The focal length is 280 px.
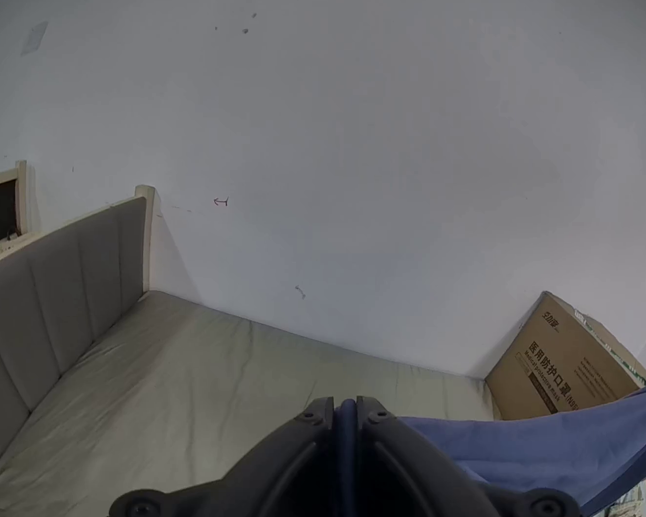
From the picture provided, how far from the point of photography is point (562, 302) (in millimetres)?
839

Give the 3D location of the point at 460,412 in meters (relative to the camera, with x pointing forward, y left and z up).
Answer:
(0.816, -0.495, -0.551)

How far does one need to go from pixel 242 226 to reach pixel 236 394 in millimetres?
505

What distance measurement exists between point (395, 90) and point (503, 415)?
123.7 centimetres

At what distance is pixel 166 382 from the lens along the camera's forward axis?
61.3 centimetres

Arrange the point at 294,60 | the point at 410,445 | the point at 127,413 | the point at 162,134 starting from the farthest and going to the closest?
the point at 162,134, the point at 294,60, the point at 127,413, the point at 410,445

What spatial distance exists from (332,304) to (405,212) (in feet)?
1.30

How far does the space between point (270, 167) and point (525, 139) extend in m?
0.82

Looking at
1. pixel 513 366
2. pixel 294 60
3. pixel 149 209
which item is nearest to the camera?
pixel 294 60

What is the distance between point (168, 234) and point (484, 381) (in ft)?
4.68

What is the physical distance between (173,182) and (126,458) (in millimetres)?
792

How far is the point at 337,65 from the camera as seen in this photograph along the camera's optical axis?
0.68 m

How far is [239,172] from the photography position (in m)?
0.81

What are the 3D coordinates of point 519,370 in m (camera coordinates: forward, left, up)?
(0.874, -0.792, -0.440)

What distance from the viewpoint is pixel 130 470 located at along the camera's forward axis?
0.37 m

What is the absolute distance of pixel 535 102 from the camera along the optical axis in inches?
25.33

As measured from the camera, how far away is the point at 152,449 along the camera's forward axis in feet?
1.42

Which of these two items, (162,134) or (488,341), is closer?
(162,134)

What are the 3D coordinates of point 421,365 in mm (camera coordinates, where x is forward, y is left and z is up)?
(1023, -397, -432)

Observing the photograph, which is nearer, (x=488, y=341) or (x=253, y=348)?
(x=253, y=348)

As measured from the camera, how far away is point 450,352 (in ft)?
3.29

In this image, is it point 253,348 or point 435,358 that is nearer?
point 253,348

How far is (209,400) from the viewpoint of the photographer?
61.3cm
